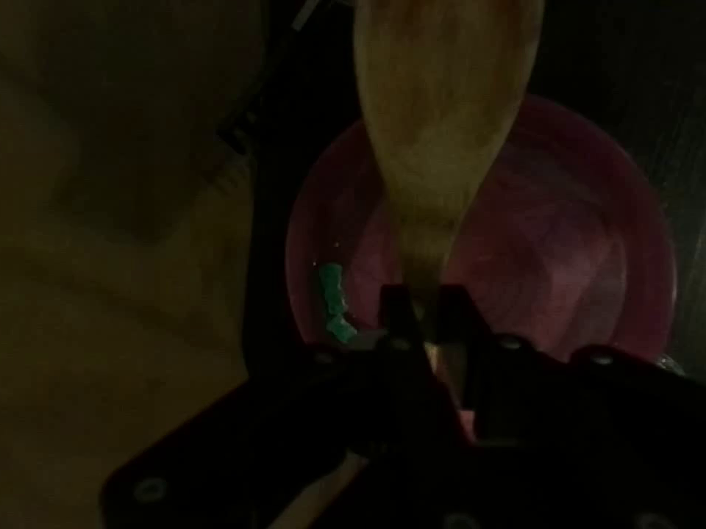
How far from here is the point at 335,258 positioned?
0.310 meters

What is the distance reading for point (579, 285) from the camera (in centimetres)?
27.1

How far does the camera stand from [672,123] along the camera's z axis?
13.83 inches

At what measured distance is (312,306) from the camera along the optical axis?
312mm

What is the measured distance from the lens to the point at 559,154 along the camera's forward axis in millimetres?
251

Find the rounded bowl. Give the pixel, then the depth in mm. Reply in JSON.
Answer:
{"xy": [550, 235], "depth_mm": 268}

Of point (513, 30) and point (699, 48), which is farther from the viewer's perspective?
point (699, 48)

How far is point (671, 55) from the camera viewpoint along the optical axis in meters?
0.344

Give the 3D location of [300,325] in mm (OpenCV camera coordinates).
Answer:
(-30, 35, 309)

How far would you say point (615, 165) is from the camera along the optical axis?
240 millimetres

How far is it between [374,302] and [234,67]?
0.727 ft

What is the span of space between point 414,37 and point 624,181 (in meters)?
0.135

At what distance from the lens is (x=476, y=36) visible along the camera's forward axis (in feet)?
0.508

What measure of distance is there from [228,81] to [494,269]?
0.250 metres

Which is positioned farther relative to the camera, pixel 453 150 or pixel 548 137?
pixel 548 137

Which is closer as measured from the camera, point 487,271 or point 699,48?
point 487,271

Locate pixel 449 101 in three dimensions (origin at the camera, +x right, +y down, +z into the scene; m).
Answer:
(0.028, -0.048, 0.160)

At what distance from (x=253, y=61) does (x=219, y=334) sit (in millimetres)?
231
